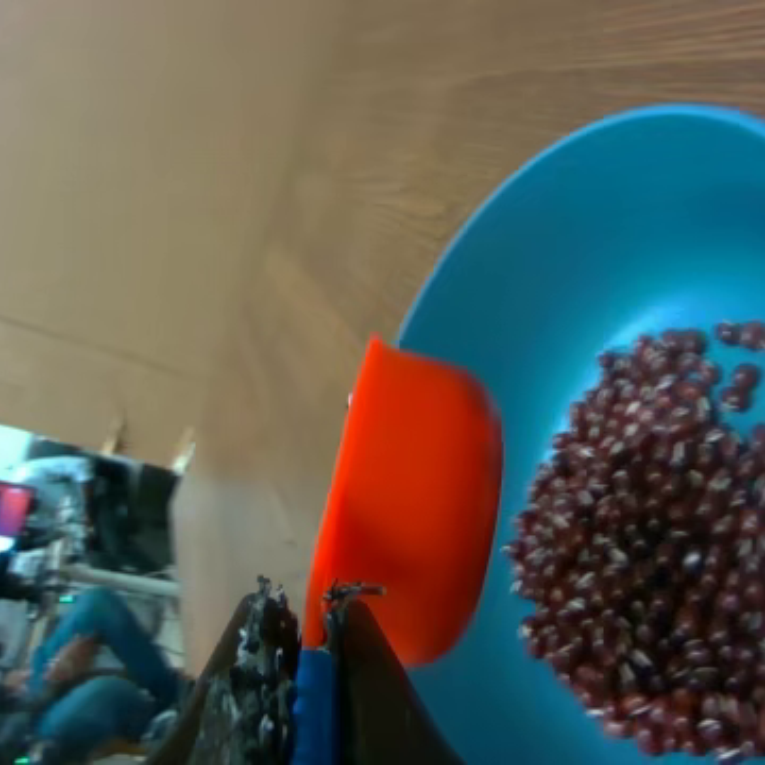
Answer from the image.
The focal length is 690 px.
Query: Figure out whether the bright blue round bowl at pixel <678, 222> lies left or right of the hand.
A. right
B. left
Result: A
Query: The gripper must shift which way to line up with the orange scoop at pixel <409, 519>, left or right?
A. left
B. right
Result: B
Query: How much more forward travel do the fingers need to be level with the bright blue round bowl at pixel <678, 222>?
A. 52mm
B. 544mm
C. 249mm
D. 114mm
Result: D
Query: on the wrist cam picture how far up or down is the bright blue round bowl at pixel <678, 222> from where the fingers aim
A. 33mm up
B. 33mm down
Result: A
